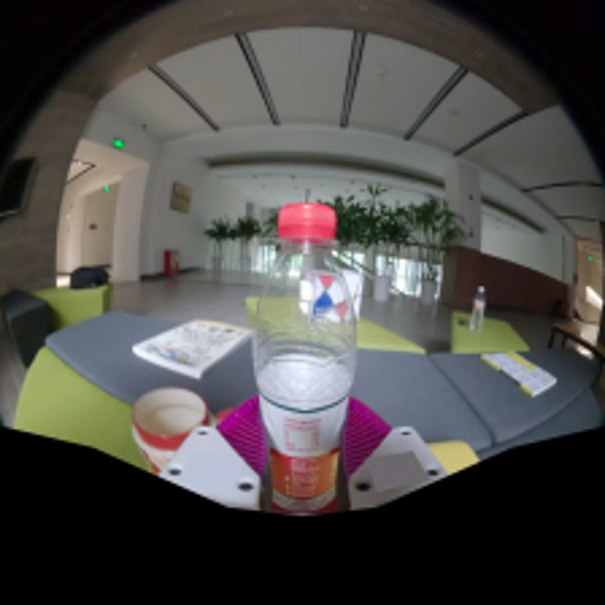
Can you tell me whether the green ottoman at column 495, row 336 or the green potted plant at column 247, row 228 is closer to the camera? The green ottoman.
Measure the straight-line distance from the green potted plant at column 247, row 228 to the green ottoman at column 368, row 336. 567.3cm.
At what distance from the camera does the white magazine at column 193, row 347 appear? 59.7cm.
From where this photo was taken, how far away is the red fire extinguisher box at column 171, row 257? 465.4cm.
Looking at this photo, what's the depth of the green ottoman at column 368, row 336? 84.6cm.
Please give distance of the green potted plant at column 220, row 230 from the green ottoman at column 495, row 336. 644.2cm.
